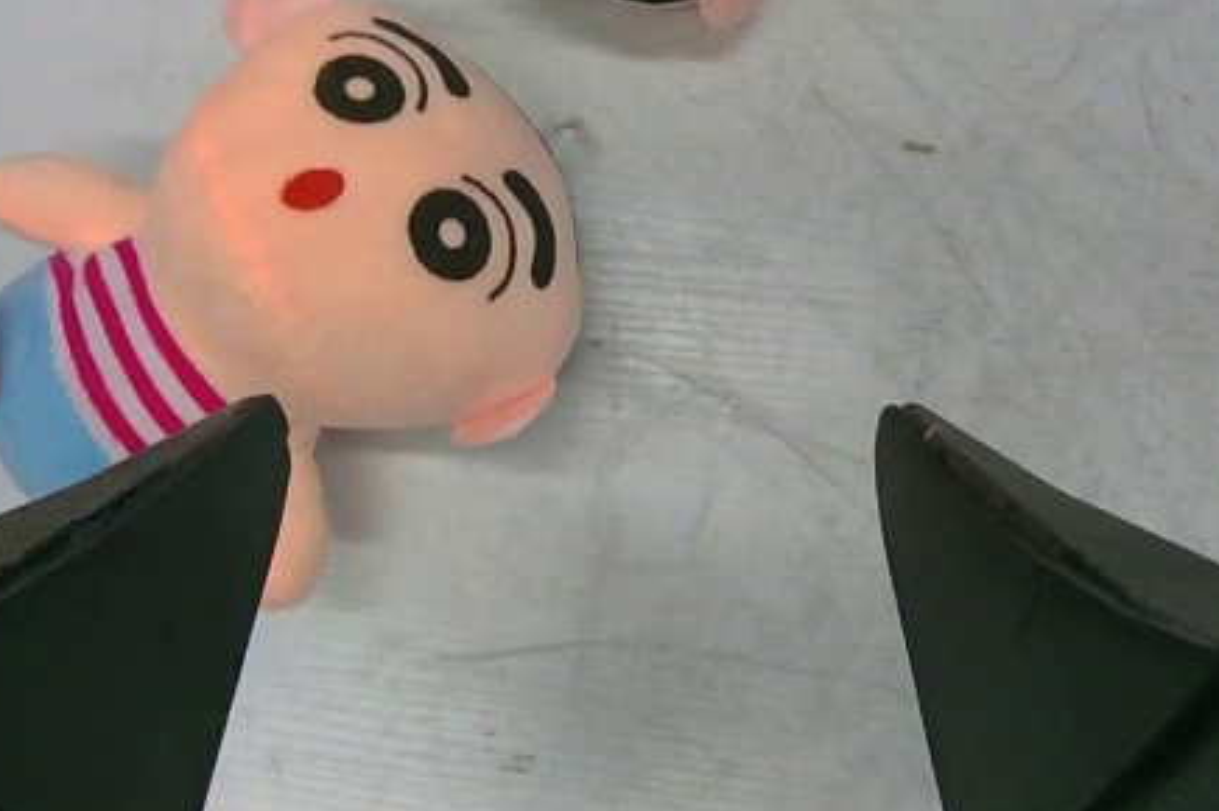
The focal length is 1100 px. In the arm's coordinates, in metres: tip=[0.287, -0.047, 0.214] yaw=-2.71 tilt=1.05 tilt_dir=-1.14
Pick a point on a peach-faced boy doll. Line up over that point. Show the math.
Peach-faced boy doll: at (345, 244)
Going straight down, the gripper lands at: (607, 457)
Error right in the image ≈ -0.060 m
Error up in the image ≈ 0.045 m
Image right, in the arm's axes = (cos(yaw), sin(yaw)) = (cos(-2.71), sin(-2.71)) = (-0.908, -0.418)
Image up, in the arm's axes = (-sin(yaw), cos(yaw)) = (0.418, -0.908)
Move = error right × image right + error up × image up = -0.060 × (-0.908, -0.418) + 0.045 × (0.418, -0.908) = (0.073, -0.016) m
Target = tip + move = (0.287, -0.047) + (0.073, -0.016) = (0.360, -0.063) m
Distance to move = √(0.073² + (-0.016)²) = 0.075 m
Lined up before the move (within 0.02 m)? 0.075 ≥ 0.02, so no
